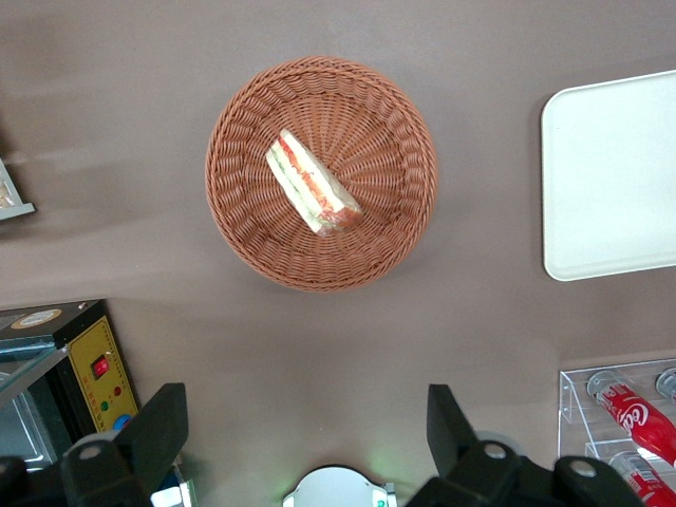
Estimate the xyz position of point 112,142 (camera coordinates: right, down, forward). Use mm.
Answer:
(-314, -161, 560)

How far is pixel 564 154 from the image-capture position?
55.1cm

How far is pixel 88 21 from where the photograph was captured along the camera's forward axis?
0.516m

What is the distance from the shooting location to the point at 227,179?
1.770 ft

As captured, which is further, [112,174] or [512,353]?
[512,353]

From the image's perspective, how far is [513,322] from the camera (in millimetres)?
630

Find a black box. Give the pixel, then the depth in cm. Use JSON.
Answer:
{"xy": [79, 364], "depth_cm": 55.3}

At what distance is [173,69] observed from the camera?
53.0cm

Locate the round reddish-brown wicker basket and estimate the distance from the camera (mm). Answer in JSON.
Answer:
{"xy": [248, 226], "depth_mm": 567}

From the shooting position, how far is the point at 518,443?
0.698 metres

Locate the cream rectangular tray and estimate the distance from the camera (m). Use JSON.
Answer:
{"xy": [613, 180], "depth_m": 0.559}

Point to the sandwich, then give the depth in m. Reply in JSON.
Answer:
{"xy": [312, 187], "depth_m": 0.472}

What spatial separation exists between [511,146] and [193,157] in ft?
1.423

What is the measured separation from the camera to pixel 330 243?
58.6cm

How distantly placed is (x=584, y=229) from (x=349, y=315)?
36.3 centimetres

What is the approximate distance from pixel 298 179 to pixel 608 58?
421 mm

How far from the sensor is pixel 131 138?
55.9cm

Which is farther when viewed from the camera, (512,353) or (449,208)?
(512,353)

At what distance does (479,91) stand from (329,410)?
53.6 centimetres

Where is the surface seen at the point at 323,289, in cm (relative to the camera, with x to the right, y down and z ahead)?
(-2.4, 4.2, 56.3)
